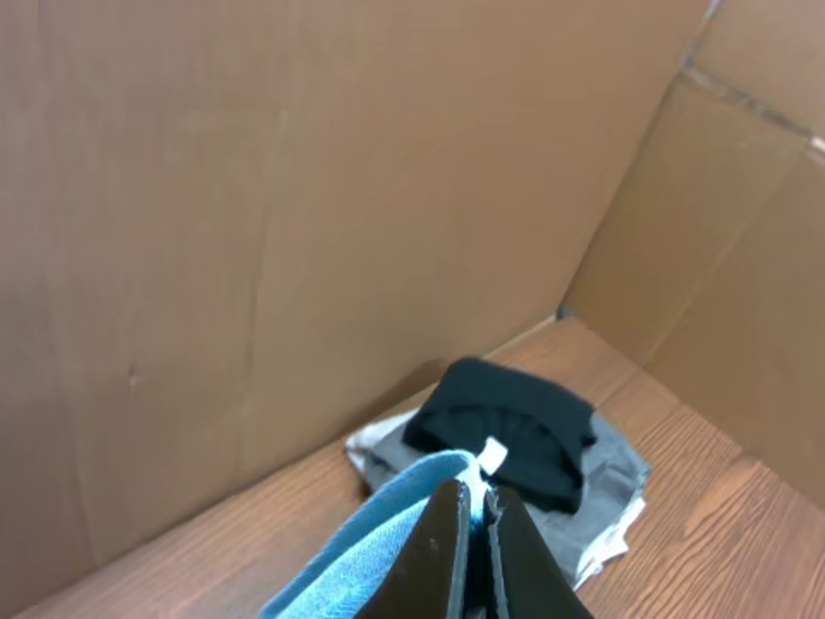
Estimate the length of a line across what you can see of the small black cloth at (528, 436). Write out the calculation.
Physical size ≈ 18.8 cm
Opposite edges: (433, 391), (580, 461)
Size in the image = sqrt((580 - 433)^2 + (461 - 391)^2) = 163 px
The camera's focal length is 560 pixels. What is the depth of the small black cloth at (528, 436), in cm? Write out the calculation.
Distance = focal length * physical size / size in the image = 560 * 18.8 / 163 = 64.6 cm
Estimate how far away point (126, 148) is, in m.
0.29
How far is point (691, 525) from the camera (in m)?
0.78
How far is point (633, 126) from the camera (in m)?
0.79
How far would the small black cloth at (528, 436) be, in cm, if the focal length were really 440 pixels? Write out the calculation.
Distance = focal length * physical size / size in the image = 440 * 18.8 / 163 = 50.7 cm
